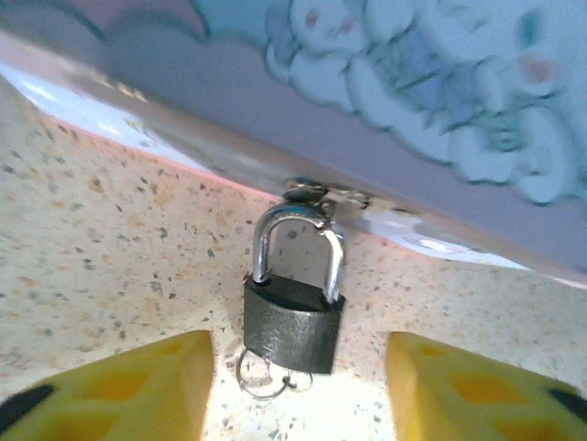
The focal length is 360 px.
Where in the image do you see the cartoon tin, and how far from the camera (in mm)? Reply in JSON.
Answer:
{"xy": [413, 92], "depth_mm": 64}

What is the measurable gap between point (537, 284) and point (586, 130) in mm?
130

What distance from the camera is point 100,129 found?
0.097 meters

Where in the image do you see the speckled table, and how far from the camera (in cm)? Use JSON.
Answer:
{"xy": [111, 239], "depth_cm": 11.4}

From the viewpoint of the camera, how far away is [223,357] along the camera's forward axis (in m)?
0.126

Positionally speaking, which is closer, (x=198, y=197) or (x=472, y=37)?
(x=472, y=37)

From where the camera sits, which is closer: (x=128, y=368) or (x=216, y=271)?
(x=128, y=368)

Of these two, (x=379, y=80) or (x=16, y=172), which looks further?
(x=16, y=172)

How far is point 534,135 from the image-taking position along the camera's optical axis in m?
0.076

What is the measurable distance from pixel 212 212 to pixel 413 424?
87mm

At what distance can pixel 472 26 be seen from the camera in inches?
2.72

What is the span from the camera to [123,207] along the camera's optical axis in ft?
0.376

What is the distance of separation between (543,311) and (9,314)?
231 millimetres

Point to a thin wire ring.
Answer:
(261, 377)

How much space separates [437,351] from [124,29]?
0.272ft

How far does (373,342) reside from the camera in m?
0.149

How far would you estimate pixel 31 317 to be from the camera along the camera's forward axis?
4.17 inches

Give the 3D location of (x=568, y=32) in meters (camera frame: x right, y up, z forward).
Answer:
(0.062, 0.042, 0.079)

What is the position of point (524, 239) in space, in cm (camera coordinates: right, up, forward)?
(4.9, -0.4, 7.4)

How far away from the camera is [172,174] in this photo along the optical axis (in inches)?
4.73
